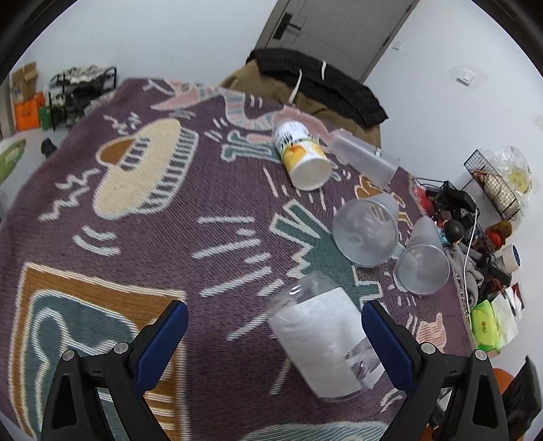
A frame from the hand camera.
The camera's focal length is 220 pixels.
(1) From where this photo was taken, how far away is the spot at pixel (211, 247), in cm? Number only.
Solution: 21.1
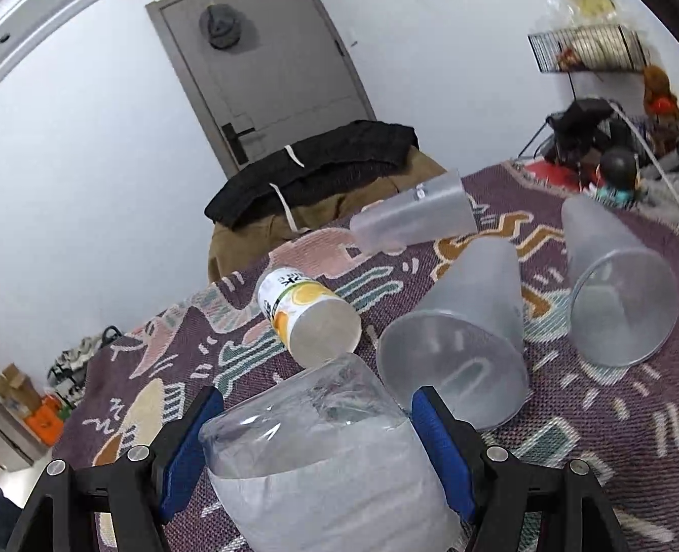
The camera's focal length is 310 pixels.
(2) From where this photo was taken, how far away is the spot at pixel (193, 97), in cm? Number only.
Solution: 129.2
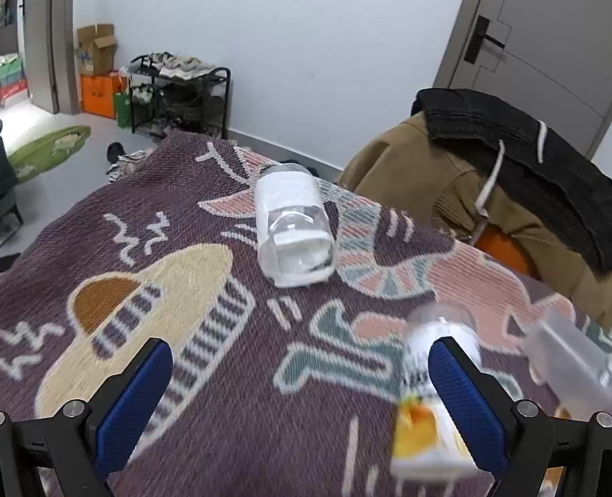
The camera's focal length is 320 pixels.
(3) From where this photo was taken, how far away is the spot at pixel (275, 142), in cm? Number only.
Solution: 178.1
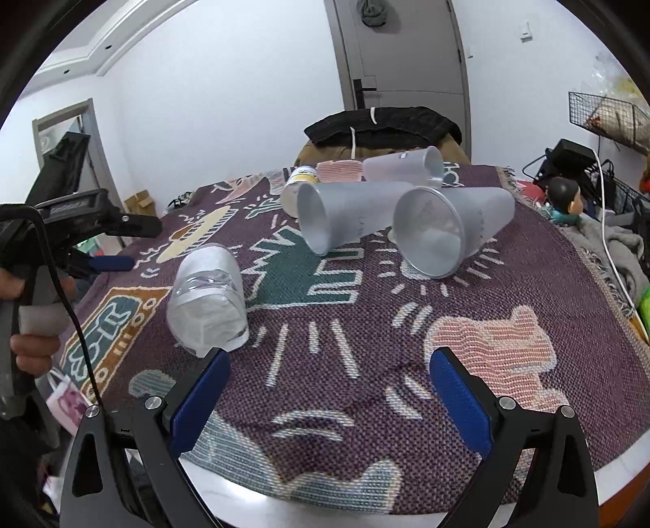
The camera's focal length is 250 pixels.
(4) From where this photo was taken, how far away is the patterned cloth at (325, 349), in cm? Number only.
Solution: 18.8
